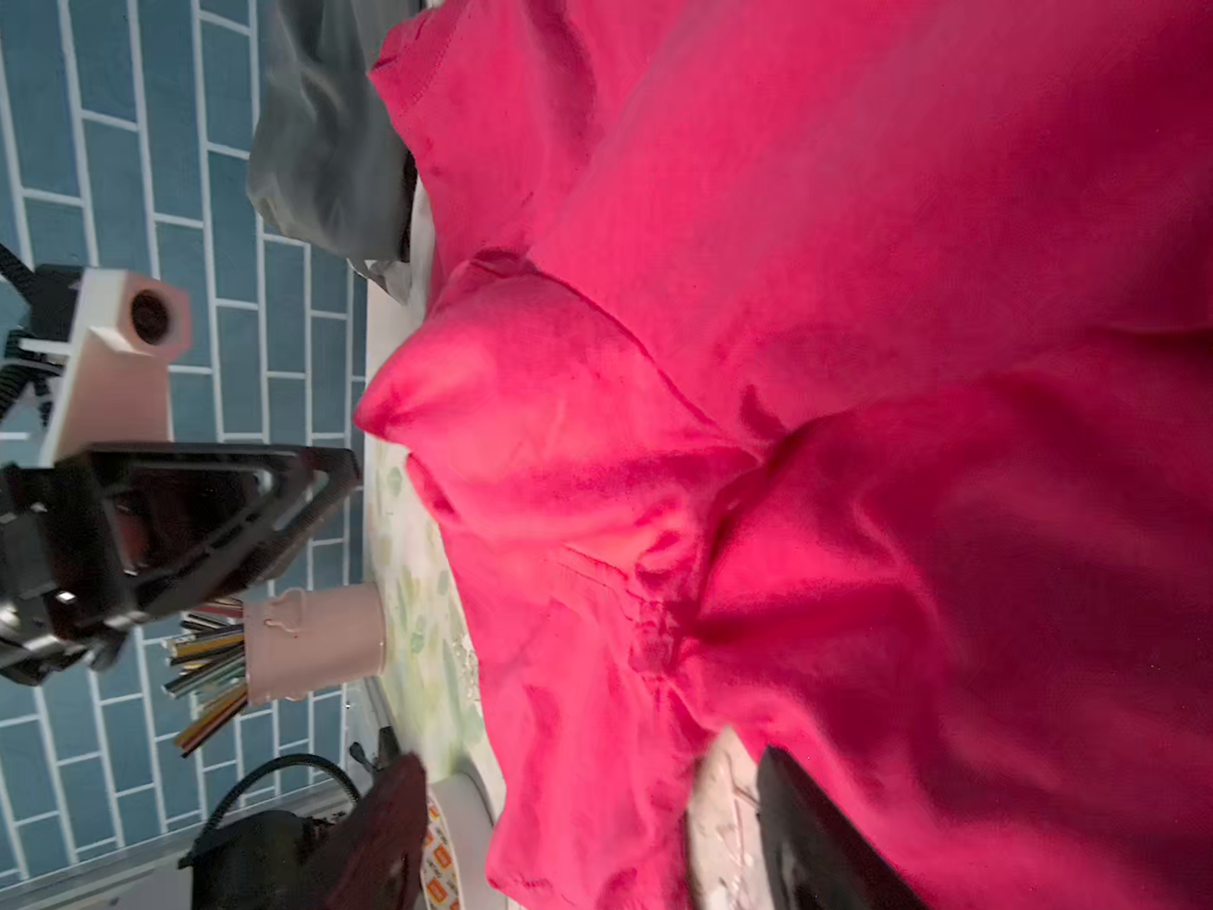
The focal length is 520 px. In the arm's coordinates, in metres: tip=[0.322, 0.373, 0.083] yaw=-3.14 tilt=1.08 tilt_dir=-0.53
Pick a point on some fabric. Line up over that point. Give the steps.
Fabric: pixel (843, 388)
Spot straight below the gripper: (744, 712)
Gap right in the image ~ 0.022 m
Gap up in the image ~ 0.067 m
Image right, in the arm's axes = (cos(yaw), sin(yaw)) = (cos(-3.14), sin(-3.14)) = (-1.000, -0.002)
Image up, in the arm's axes = (-sin(yaw), cos(yaw)) = (0.002, -1.000)
Move = gap right * image right + gap up * image up = 0.022 * (-1.000, -0.002) + 0.067 * (0.002, -1.000) = (-0.022, -0.067) m
New position = tip + move = (0.322, 0.373) + (-0.022, -0.067) = (0.300, 0.306) m
Distance to move = sqrt((-0.022)**2 + (-0.067)**2) = 0.071 m
Lined up already (within 0.02 m)? 0.071 >= 0.02, so no
